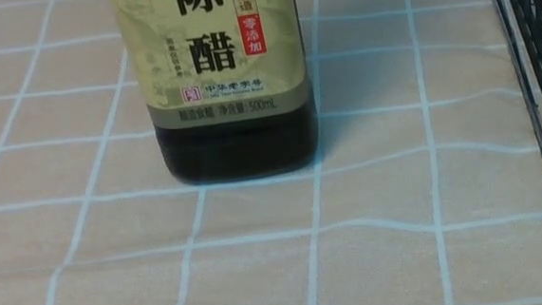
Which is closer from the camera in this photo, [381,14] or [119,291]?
[119,291]

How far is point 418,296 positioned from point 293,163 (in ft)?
0.280

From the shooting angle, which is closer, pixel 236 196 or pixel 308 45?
pixel 236 196

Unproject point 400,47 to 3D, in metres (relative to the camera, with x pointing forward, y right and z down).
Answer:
(0.415, 0.063, -0.052)

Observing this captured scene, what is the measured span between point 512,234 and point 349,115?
3.91 inches

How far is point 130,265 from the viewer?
0.327 meters

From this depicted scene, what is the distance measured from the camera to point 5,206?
364 mm

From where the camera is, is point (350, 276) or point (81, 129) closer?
point (350, 276)

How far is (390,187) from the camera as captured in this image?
1.111ft

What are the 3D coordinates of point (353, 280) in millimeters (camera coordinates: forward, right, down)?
(304, 29, 46)

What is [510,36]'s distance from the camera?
1.309ft

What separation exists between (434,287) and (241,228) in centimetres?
8.0

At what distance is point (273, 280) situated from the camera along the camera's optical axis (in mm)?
310

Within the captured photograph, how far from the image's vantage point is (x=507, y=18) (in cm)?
41.0

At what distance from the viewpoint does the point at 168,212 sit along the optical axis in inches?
13.68

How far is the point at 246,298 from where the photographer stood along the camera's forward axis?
1.002ft

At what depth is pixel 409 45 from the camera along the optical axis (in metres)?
0.415

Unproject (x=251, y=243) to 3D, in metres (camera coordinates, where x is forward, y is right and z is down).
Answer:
(0.326, -0.007, 0.035)

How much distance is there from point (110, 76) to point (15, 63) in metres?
0.055

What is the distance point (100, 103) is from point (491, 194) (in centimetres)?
19.0

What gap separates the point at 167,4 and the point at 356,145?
0.103 meters
